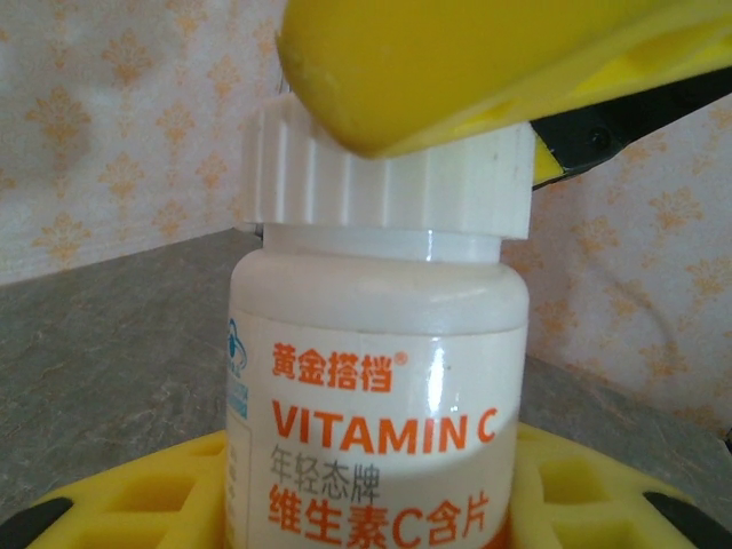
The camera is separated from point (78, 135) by 44.7 centimetres.
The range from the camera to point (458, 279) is 4.9 centimetres.
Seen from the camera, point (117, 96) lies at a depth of 46.8 centimetres.
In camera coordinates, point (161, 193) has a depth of 56.9 centimetres.
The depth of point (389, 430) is 4.8 centimetres.
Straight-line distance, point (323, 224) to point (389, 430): 2.4 centimetres.
